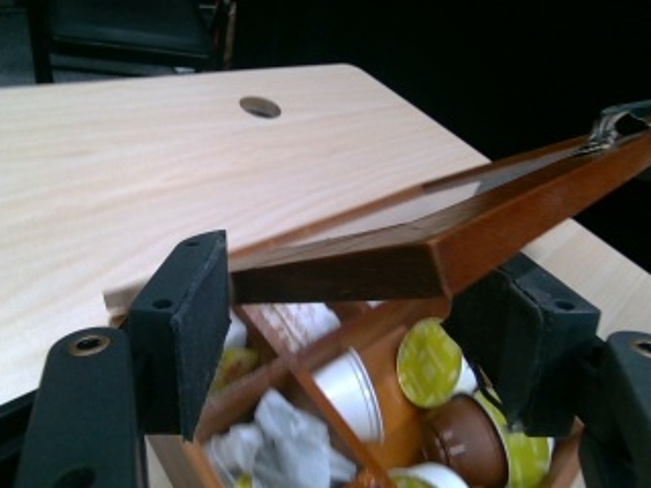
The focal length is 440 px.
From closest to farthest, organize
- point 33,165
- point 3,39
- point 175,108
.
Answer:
1. point 33,165
2. point 175,108
3. point 3,39

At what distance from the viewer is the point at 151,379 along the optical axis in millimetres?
68

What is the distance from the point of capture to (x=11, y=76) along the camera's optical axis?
147.7 centimetres

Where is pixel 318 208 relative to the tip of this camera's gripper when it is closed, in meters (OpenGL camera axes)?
(-0.012, 0.039, -0.293)

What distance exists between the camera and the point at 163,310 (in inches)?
2.58

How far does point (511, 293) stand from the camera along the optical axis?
0.078 m

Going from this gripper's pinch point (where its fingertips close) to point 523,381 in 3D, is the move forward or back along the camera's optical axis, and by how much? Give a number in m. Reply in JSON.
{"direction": "back", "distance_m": 0.038}

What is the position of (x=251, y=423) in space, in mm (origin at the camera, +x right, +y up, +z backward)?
(-35, -85, -205)

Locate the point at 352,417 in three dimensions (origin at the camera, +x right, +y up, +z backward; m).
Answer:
(0.014, -0.087, -0.222)

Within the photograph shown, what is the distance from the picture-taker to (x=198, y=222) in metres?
0.343

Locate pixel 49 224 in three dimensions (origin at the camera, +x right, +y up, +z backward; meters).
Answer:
(-0.193, 0.014, -0.297)

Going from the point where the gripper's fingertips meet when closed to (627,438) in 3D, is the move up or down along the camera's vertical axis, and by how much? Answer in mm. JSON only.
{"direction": "down", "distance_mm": 18}

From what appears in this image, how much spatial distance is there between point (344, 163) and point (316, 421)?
0.319 metres

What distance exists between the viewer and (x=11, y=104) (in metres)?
0.374

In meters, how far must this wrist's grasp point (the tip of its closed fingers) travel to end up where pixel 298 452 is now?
0.117

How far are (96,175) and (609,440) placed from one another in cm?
37.0

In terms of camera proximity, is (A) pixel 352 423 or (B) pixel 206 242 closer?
(B) pixel 206 242

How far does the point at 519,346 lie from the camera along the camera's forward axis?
0.248ft

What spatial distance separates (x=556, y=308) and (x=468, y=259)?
0.051 ft

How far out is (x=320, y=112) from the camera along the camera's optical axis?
0.544 metres

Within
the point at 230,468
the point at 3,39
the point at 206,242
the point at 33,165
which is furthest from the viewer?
the point at 3,39

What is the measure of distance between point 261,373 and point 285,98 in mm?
408

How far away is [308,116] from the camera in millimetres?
529

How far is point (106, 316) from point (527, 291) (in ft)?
0.832

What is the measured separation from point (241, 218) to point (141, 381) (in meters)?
0.304

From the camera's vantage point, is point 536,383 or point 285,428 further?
point 285,428

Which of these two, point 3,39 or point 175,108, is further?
point 3,39
